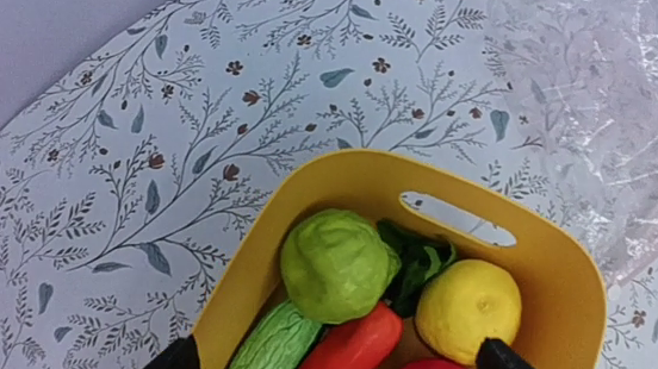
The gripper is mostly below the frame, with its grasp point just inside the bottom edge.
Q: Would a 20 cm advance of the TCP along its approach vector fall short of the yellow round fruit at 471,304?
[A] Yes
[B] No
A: B
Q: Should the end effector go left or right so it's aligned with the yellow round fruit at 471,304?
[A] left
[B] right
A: B
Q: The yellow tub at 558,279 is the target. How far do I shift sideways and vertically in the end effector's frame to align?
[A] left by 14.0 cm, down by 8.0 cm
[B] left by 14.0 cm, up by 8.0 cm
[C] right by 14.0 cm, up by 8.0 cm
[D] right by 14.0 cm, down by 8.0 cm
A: D
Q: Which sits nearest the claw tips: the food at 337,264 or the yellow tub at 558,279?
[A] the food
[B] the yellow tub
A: A
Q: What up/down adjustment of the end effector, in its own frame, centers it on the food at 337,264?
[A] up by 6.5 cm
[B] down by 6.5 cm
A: B
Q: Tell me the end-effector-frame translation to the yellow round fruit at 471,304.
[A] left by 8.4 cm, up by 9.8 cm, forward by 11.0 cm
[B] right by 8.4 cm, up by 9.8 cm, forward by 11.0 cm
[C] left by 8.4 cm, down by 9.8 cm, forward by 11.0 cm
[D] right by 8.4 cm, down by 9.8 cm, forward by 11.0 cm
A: D
